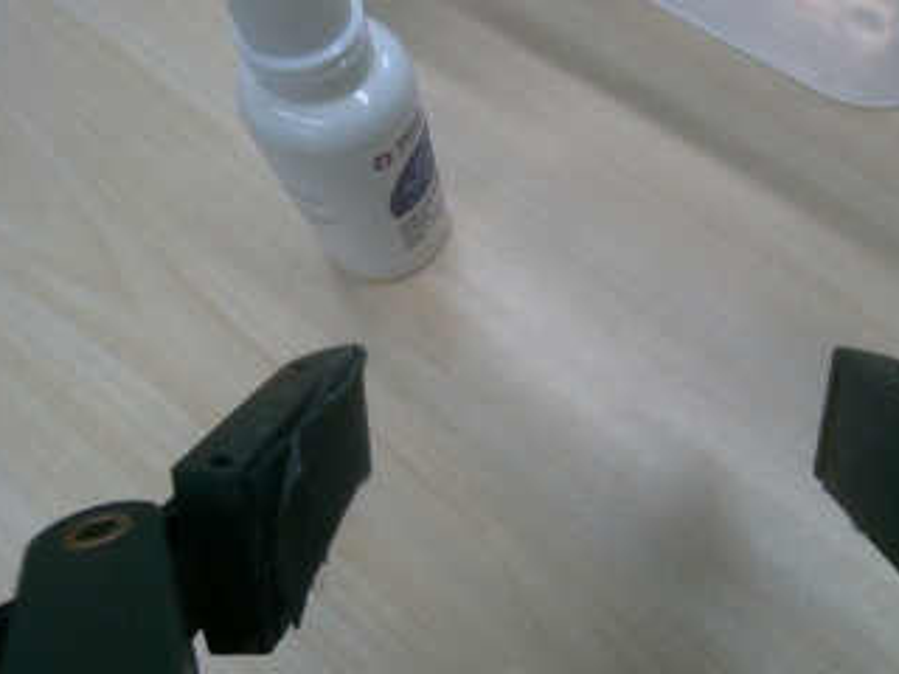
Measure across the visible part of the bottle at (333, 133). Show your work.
Actual size ≈ 2.9 cm
Endpoints: (260, 151), (421, 113)
Size in pixels = √((421 - 260)² + (151 - 113)²) = 165 px
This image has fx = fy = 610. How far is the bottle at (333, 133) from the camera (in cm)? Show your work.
Distance = focal length · actual size / size in pixels = 610 · 2.9 / 165 = 10.7 cm
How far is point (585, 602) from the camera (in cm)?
12.0
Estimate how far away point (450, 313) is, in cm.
13.9
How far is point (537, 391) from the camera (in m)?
0.133
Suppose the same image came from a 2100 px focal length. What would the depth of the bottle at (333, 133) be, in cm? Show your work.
Distance = focal length · actual size / size in pixels = 2100 · 2.9 / 165 = 36.9 cm
